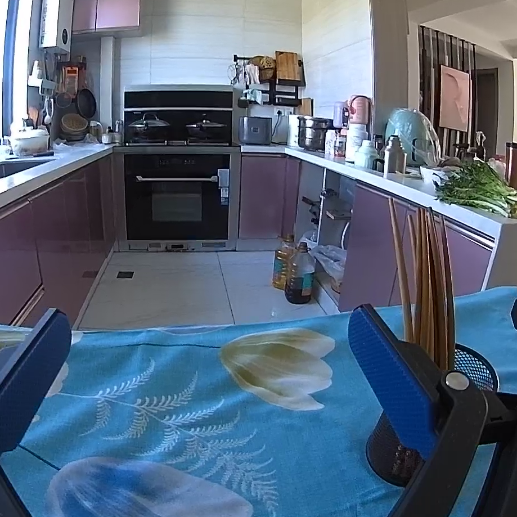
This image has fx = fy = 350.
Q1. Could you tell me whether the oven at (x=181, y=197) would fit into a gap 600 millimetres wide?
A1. no

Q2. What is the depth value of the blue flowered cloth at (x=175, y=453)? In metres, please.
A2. approx. 0.235 metres

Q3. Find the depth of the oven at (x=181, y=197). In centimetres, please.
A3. approx. 247.5 centimetres

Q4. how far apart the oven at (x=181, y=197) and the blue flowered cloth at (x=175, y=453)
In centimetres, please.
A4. approx. 226.7 centimetres

